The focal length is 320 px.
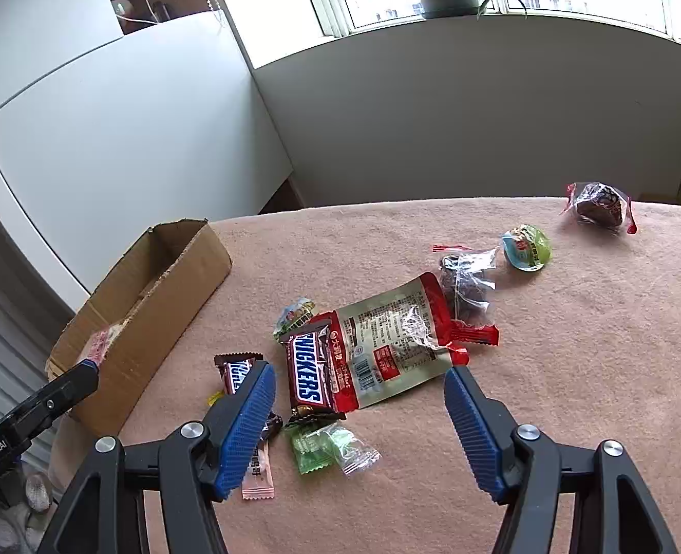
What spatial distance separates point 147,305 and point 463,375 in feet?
0.90

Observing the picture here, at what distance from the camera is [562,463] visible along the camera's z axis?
0.192ft

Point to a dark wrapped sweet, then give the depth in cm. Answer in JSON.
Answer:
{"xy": [600, 204], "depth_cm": 20.2}

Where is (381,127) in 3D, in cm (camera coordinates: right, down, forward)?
(9.3, -35.7, 68.8)

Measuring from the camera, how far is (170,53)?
44.5 centimetres

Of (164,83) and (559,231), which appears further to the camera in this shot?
(164,83)

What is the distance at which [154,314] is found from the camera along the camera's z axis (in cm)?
26.5

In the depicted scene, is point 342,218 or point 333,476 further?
point 342,218

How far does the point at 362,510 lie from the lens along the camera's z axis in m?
0.14

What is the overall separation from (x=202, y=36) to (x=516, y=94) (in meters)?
0.70

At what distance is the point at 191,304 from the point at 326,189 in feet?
2.12

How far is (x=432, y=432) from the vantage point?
0.16 metres

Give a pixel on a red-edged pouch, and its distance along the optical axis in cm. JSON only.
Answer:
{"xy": [397, 343], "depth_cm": 19.6}

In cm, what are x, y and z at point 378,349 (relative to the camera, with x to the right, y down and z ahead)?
(2.4, 4.7, 20.0)

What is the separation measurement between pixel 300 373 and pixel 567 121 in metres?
0.73

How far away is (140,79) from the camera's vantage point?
0.41 metres

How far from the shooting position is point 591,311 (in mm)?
172

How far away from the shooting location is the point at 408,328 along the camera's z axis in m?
0.20

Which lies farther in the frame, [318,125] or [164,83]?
[318,125]
